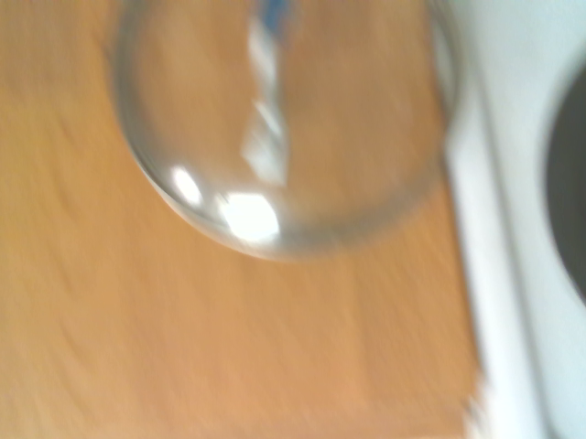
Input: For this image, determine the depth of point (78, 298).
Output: About 10.4in
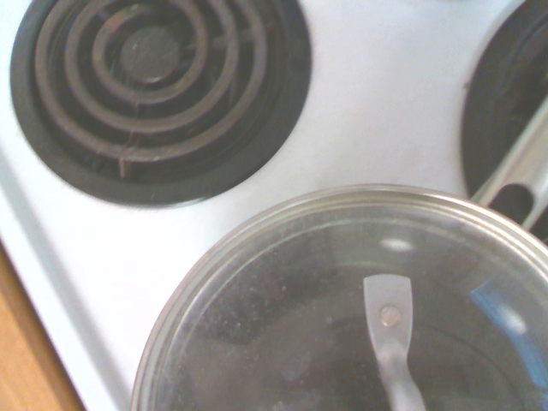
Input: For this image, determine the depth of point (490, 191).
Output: About 11.3in
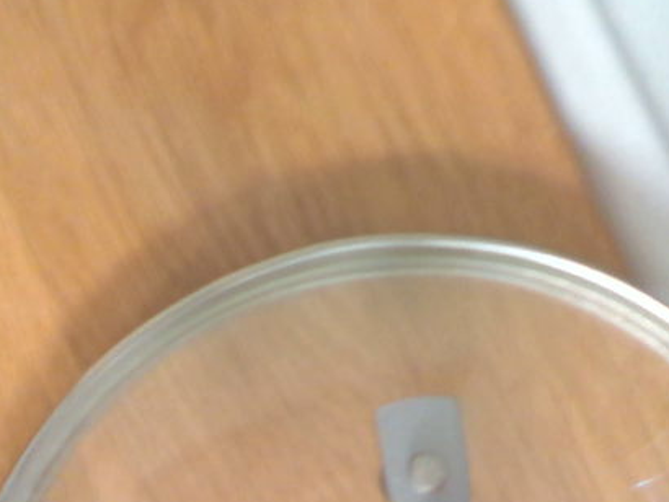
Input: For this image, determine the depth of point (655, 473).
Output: About 7.7in
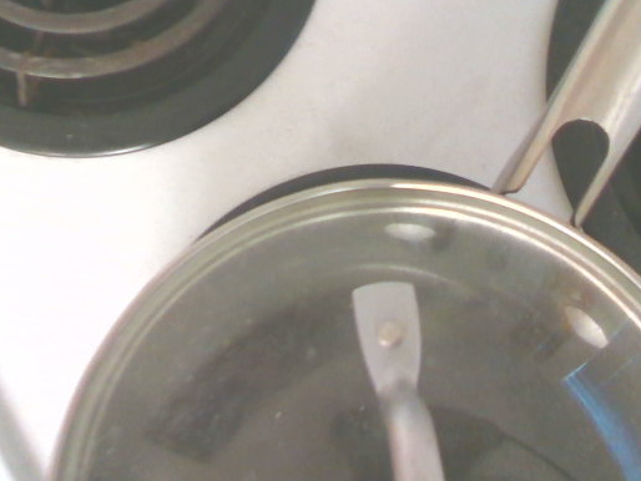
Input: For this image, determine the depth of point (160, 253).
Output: About 11.1in
